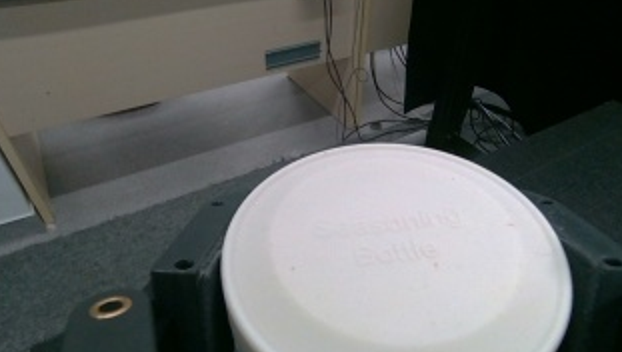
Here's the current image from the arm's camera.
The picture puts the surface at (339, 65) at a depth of 1.6 m.
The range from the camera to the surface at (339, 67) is 1.6 m.
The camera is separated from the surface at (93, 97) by 1.3 m.
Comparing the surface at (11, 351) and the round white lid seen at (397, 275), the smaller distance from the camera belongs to the round white lid seen at (397, 275).
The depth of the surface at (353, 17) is 1.5 m.
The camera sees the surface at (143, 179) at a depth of 1.7 m.
